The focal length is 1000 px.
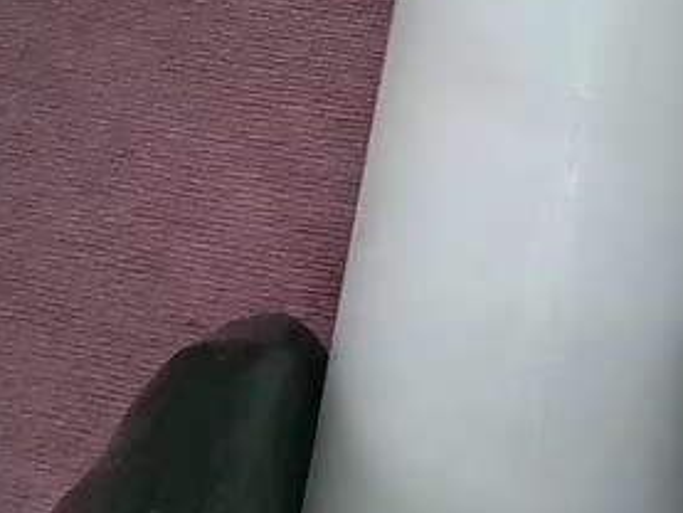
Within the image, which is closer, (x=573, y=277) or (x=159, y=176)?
(x=573, y=277)

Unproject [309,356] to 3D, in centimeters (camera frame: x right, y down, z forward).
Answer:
(-0.3, 0.9, 9.3)

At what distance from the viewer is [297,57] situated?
0.131m

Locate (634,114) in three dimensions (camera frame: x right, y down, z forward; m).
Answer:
(0.027, -0.013, 0.090)

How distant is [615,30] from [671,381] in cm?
3.3

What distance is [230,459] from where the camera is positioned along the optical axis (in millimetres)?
75

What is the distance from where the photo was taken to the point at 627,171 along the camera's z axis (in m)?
0.088

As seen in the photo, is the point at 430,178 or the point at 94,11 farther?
the point at 94,11

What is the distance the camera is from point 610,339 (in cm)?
8.2

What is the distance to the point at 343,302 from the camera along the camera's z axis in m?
0.097

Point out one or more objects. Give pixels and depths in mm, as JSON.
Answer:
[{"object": "tube", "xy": [556, 134], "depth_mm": 88}]

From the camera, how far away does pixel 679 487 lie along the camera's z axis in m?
0.082

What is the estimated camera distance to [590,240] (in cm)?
8.5

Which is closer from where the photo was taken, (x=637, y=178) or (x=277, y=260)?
(x=637, y=178)

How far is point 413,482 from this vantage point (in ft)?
0.267

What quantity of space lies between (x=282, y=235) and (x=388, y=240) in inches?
1.28
